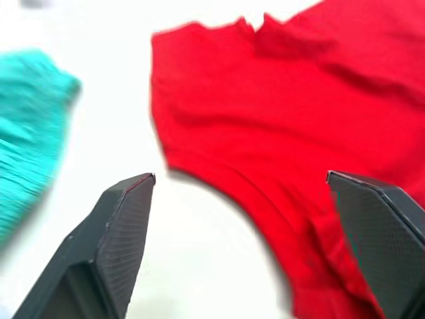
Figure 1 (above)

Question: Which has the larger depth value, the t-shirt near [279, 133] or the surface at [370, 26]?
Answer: the surface at [370, 26]

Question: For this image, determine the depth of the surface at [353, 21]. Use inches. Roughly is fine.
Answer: 12 inches

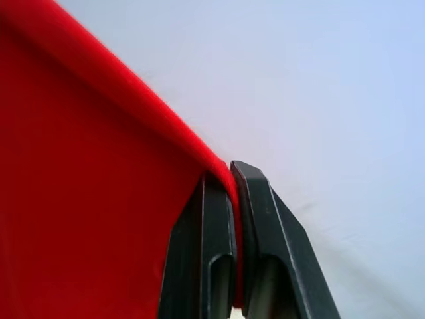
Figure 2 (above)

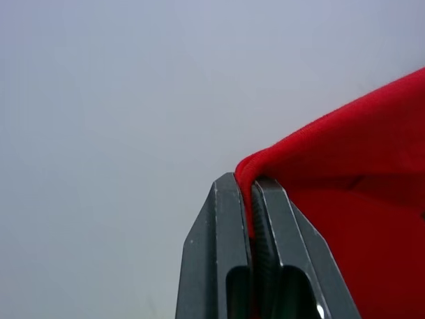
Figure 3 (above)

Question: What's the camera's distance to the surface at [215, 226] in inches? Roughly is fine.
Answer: 3 inches

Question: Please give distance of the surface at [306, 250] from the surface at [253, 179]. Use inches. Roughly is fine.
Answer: 1 inch

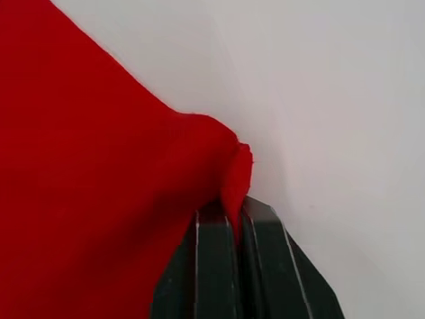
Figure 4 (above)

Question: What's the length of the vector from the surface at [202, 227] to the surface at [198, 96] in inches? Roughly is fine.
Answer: 2 inches

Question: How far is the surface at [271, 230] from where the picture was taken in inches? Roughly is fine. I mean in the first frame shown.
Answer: 7 inches

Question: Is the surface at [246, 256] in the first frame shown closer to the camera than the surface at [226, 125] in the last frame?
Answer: nope

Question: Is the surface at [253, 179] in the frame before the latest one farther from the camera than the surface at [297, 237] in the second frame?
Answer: yep

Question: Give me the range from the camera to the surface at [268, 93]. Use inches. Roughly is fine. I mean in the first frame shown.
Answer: 9 inches

